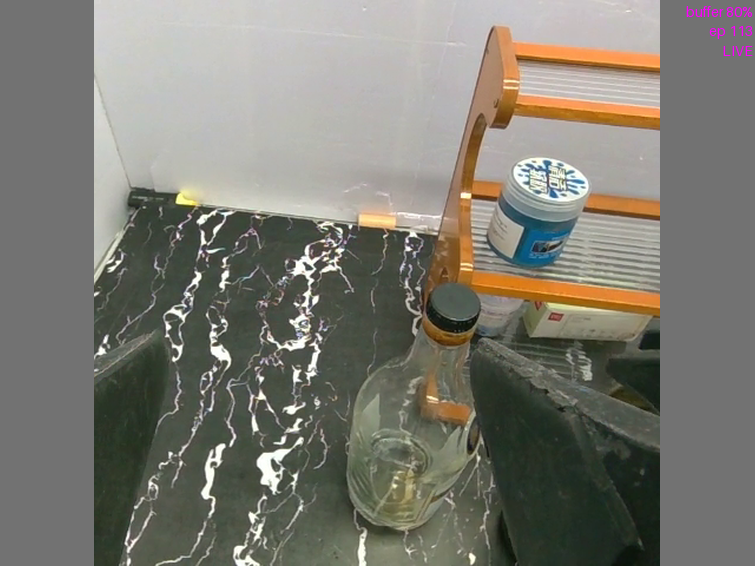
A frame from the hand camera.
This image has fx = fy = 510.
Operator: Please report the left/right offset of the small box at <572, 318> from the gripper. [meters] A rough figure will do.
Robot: 0.25 m right
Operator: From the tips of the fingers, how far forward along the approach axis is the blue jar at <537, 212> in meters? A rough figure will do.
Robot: about 0.21 m
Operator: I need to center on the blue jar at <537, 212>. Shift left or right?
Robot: right
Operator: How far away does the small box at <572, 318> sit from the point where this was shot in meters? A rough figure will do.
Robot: about 0.51 m
